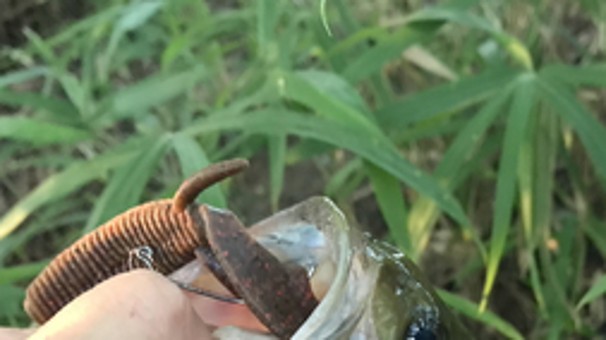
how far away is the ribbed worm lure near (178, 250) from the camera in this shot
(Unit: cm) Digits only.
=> 28.2
